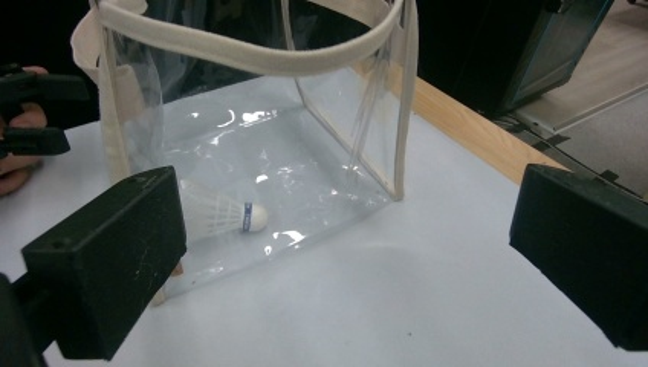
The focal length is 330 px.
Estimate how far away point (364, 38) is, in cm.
14.0
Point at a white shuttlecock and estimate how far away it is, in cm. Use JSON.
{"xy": [214, 214], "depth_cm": 30.1}
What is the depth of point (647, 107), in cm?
169.0
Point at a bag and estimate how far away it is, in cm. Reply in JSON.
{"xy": [257, 89], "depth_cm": 49.7}
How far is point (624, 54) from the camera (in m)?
2.10
